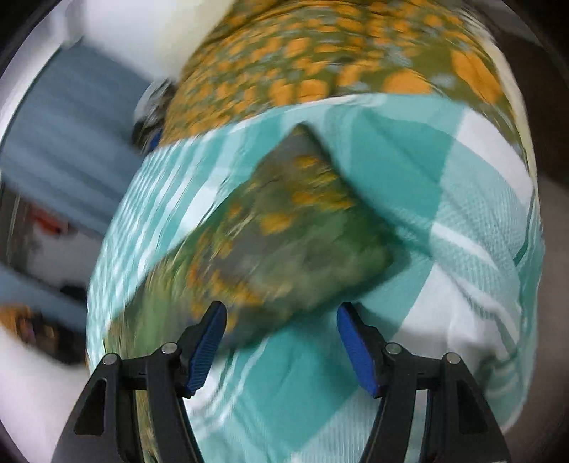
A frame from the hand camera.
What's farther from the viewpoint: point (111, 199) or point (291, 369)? Point (111, 199)
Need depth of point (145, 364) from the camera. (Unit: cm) About 6.4 cm
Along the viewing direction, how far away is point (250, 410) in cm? About 11.7 cm
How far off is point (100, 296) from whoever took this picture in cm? About 67.3 cm
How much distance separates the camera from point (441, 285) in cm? About 8.4 cm
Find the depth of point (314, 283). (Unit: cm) About 10.7 cm
